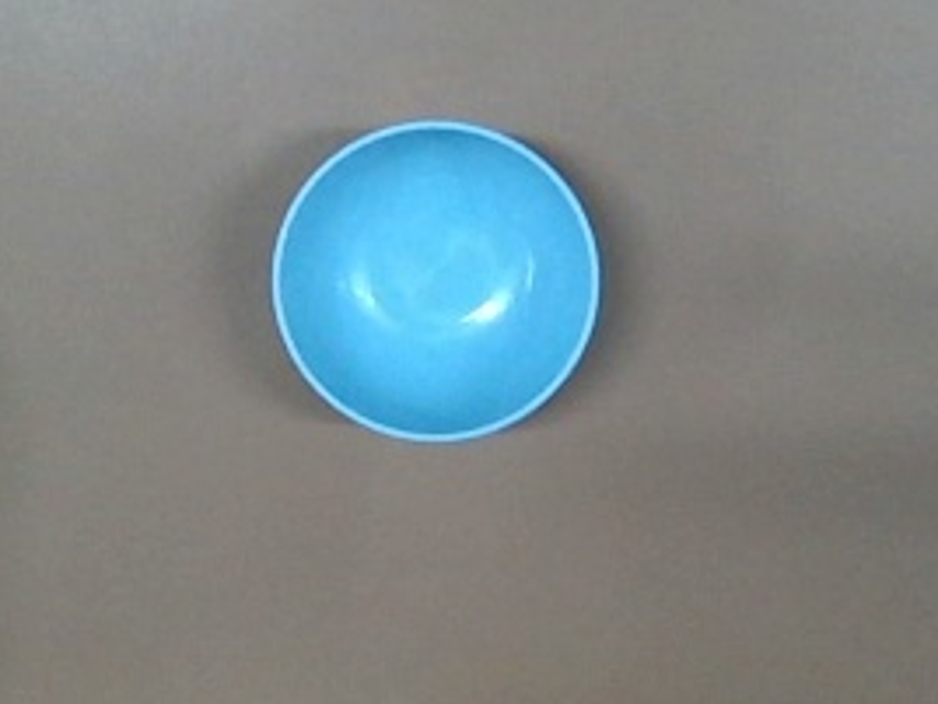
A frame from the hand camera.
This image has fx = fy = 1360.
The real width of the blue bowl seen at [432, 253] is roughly 0.137 metres.
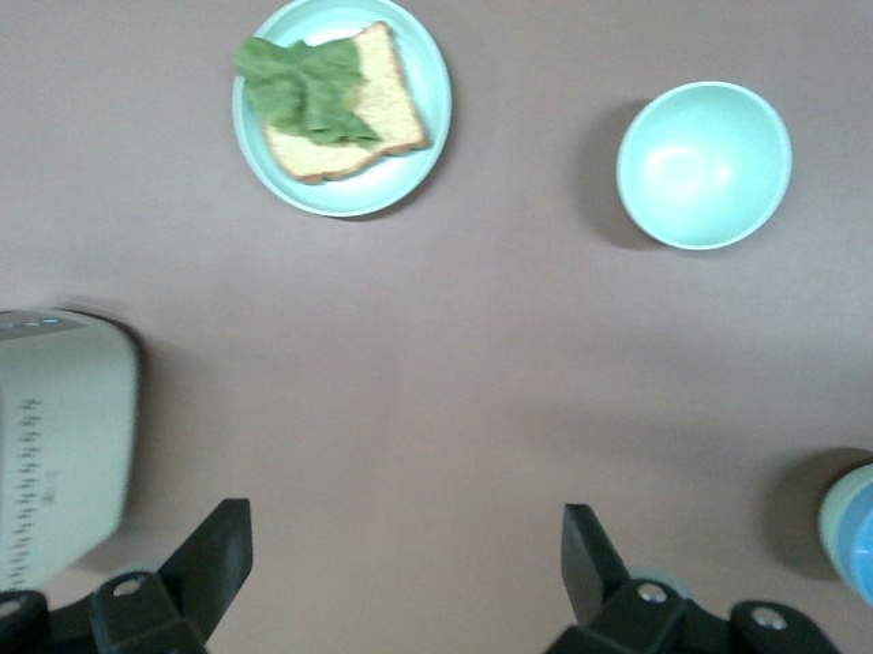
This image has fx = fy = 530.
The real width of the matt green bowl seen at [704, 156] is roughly 0.138 metres.
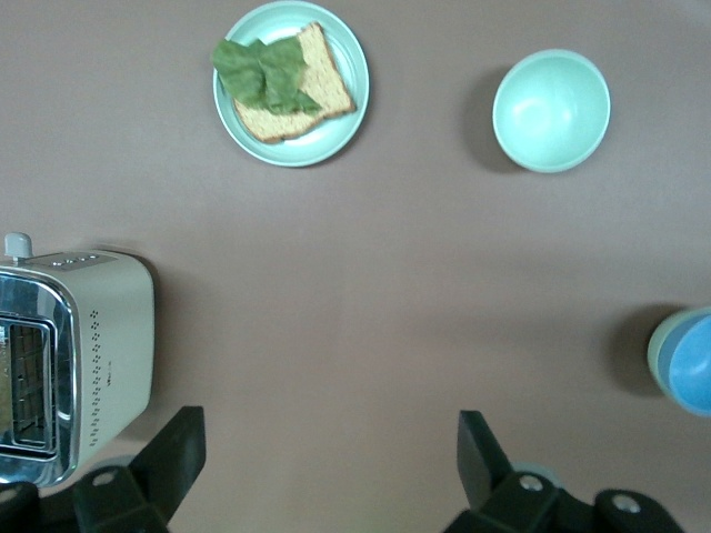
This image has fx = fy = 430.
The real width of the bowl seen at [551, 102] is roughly 0.135 metres.
